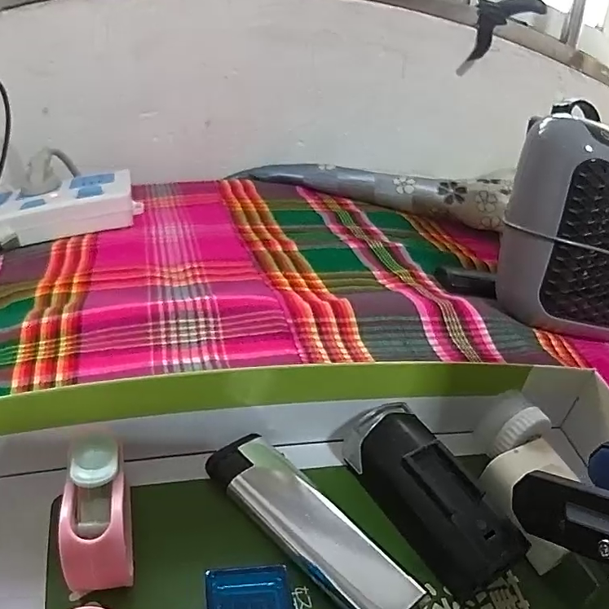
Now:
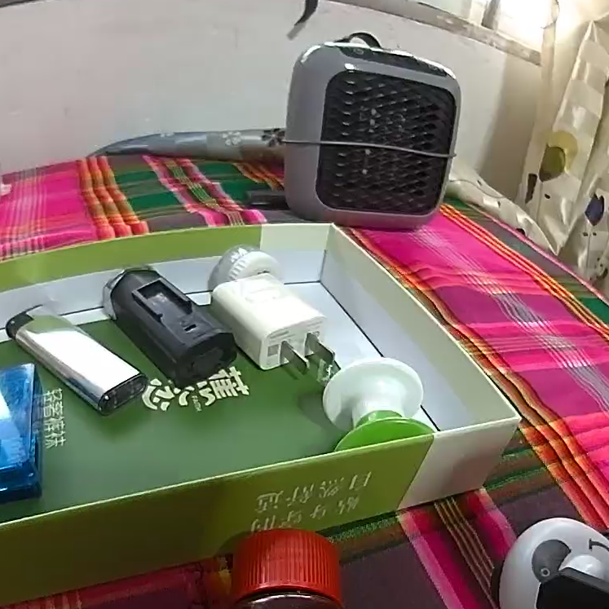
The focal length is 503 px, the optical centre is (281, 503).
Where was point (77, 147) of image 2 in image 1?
[217, 165]
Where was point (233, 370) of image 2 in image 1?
[511, 575]
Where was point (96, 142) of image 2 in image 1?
[240, 162]
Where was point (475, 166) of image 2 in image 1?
out of view
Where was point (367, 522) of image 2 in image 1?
out of view
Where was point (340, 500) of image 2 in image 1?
out of view
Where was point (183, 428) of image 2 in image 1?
out of view
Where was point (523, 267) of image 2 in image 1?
out of view
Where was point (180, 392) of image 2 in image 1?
out of view
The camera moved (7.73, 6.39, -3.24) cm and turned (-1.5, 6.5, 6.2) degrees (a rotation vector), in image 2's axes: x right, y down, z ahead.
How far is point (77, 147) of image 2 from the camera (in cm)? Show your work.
In image 1: (217, 165)
Lens distortion: too large to triangulate
Depth by eye ≈ 38.9 cm
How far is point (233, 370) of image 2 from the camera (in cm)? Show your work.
In image 1: (511, 575)
Lens distortion: too large to triangulate
Depth by eye ≈ 19.1 cm
